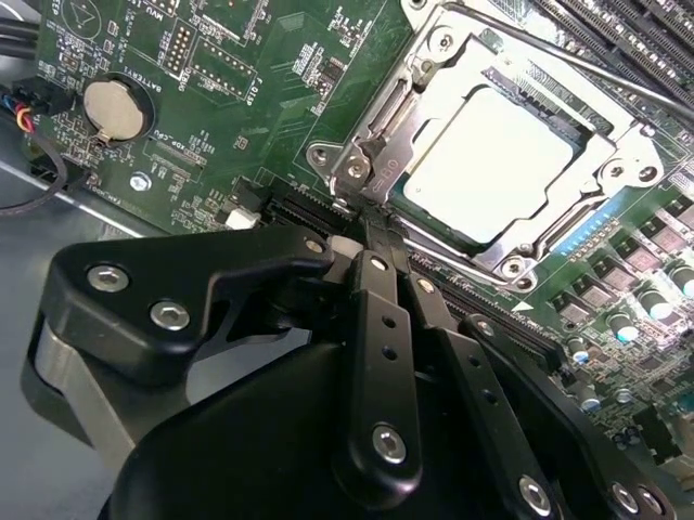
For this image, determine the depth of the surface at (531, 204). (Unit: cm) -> 14.4 centimeters
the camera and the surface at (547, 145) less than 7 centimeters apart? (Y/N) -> N
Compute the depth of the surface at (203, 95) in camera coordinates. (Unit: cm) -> 14.2 centimeters
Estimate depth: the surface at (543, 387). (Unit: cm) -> 10.0 centimeters
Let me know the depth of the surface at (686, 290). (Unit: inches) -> 6.1 inches
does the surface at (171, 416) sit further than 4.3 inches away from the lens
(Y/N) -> N
